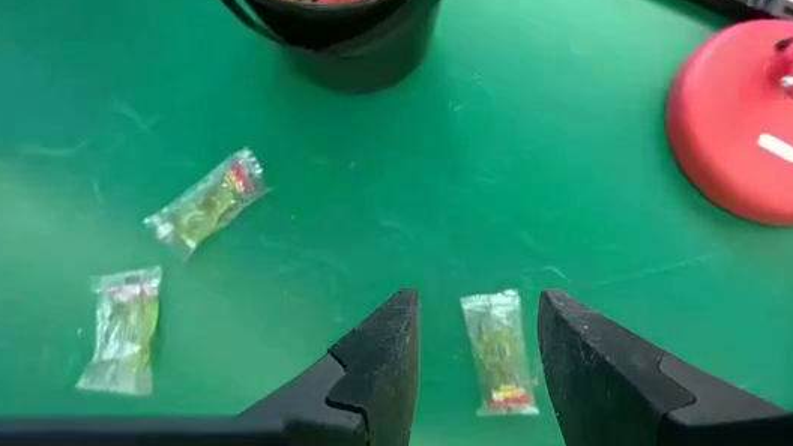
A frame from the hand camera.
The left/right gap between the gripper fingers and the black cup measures 5.8 cm to the left.
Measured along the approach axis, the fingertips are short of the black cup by 18.0 cm.
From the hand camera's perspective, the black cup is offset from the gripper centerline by 5.9 cm up.
